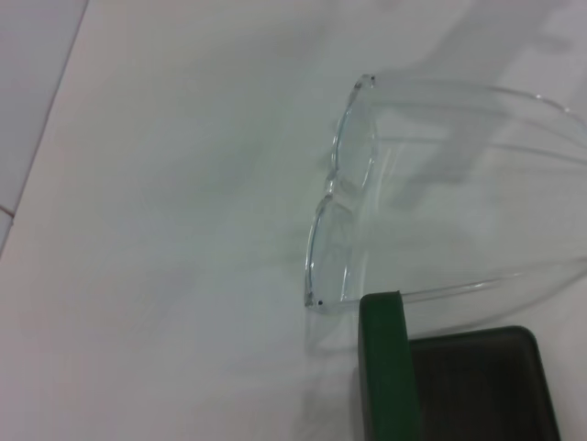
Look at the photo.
* **farther item, the spot at (x=118, y=342) vs the spot at (x=582, y=156):** The spot at (x=118, y=342).
* **farther item, the spot at (x=165, y=168) vs the spot at (x=234, y=341):** The spot at (x=165, y=168).
* **farther item, the spot at (x=584, y=160) vs the spot at (x=171, y=220):** The spot at (x=171, y=220).
* **distance between the spot at (x=165, y=168) and the spot at (x=582, y=156):** 11 in.
* **the spot at (x=237, y=197) z-depth:** 16 in.
